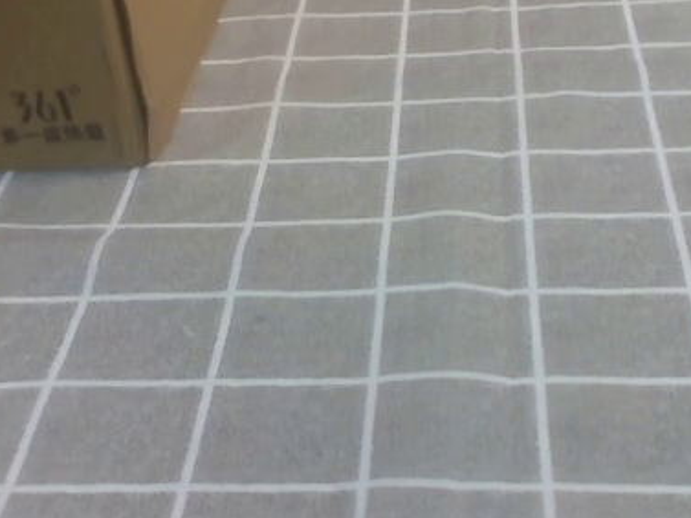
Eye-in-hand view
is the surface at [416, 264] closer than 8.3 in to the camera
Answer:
nope
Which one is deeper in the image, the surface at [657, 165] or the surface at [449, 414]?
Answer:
The farther one is the surface at [657, 165].
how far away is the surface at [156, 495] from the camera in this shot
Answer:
It's 11.4 in away.
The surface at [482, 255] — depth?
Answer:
It's roughly 14.0 in from the lens.
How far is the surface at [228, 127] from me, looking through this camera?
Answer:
I'd estimate 17.0 in.
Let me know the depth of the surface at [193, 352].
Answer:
The depth is 13.0 in.
